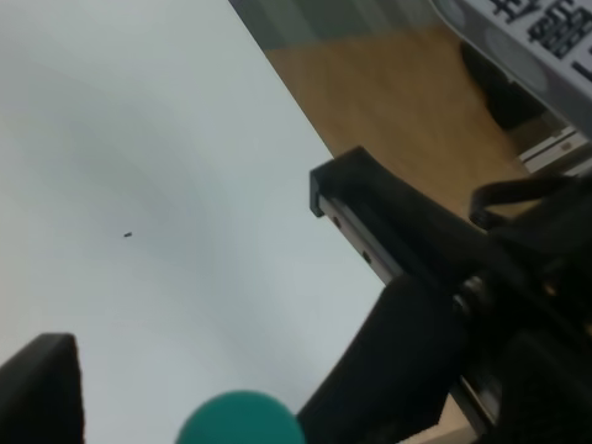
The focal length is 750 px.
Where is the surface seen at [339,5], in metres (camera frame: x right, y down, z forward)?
(0.182, -0.900, 3.103)

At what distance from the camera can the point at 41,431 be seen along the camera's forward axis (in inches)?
4.23

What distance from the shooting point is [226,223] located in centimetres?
57.8

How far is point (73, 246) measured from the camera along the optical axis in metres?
0.455

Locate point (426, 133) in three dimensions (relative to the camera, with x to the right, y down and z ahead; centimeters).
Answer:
(54.7, -37.1, 316.0)

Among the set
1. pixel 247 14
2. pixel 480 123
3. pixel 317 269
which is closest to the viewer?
pixel 317 269

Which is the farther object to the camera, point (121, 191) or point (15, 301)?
point (121, 191)

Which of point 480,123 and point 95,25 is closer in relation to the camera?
point 95,25

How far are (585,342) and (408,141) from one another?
2863mm

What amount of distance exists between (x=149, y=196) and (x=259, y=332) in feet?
0.414

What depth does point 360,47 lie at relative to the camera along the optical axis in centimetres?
306.5

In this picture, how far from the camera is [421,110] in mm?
3232

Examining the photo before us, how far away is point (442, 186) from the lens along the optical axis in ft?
9.884

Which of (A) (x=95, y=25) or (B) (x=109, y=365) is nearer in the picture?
(B) (x=109, y=365)

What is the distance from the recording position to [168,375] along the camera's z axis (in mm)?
461

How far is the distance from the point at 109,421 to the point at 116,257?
4.24 inches

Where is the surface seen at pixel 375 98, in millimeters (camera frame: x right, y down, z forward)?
(312, -487, 2935)

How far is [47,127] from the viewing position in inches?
19.14

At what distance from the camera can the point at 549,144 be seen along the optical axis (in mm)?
4152

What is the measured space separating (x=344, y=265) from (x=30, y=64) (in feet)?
1.053

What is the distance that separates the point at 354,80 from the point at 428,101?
2.008ft

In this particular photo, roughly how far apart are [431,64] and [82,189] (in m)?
3.315

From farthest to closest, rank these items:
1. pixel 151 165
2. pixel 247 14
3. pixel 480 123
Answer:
pixel 480 123 → pixel 247 14 → pixel 151 165
